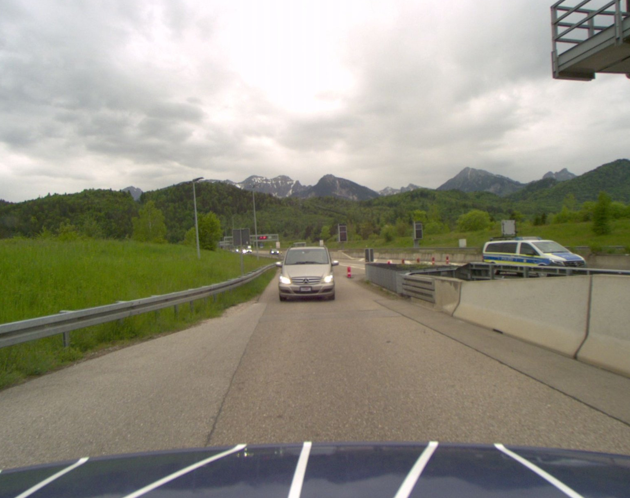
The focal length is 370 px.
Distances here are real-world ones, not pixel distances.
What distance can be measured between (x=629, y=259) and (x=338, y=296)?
56.2 feet

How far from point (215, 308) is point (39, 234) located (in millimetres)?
31558

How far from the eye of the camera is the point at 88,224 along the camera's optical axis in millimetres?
35872

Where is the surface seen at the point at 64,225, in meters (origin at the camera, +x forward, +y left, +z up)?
(35.42, 24.14, 2.25)

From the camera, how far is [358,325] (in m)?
8.51

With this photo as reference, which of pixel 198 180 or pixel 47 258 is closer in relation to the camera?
pixel 47 258

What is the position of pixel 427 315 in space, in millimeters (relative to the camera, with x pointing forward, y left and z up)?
(9836, -2940, -1741)

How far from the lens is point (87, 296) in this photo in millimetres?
9852

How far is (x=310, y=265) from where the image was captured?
13082 mm

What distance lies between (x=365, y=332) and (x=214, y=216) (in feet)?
162

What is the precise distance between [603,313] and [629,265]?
20.5 metres

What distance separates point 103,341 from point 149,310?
120cm

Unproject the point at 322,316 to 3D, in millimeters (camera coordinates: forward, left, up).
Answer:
(10030, -196, -1823)

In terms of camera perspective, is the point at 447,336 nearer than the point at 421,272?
Yes

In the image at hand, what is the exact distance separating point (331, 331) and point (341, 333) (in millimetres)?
380

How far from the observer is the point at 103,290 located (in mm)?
10712

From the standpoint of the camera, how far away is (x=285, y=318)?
32.3 feet

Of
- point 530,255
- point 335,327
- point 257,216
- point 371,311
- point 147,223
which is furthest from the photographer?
point 147,223

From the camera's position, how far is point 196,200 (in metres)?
26.3

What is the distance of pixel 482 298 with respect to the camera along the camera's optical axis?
25.0 feet

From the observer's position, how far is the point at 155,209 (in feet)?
198

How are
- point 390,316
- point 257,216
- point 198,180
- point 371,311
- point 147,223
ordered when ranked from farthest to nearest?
point 147,223, point 257,216, point 198,180, point 371,311, point 390,316
